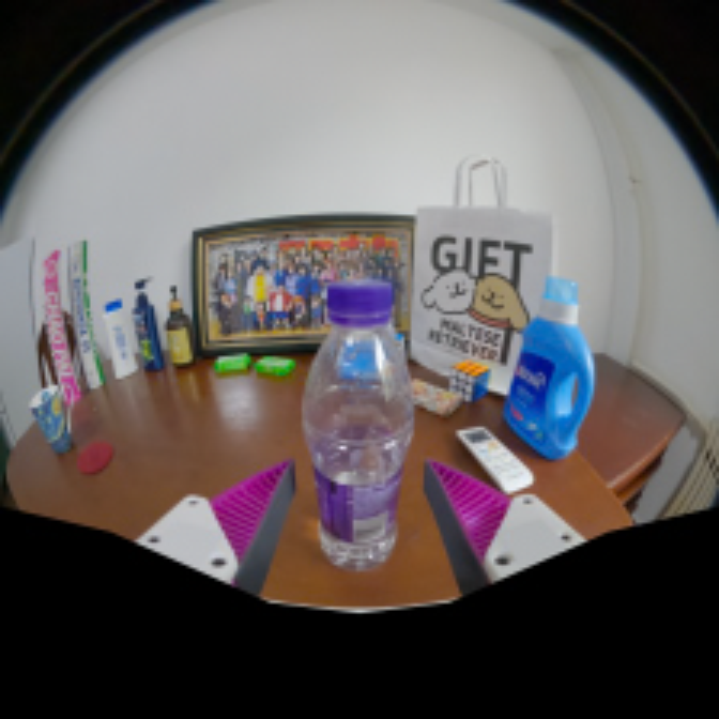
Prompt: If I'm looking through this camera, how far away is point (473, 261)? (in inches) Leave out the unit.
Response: 18

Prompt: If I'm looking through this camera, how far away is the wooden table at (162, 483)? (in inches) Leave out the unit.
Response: 10

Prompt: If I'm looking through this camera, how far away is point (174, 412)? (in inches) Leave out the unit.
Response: 16

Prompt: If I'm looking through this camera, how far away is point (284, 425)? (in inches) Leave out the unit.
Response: 16

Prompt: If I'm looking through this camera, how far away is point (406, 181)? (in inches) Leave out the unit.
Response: 26

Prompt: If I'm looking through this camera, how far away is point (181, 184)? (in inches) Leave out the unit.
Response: 22

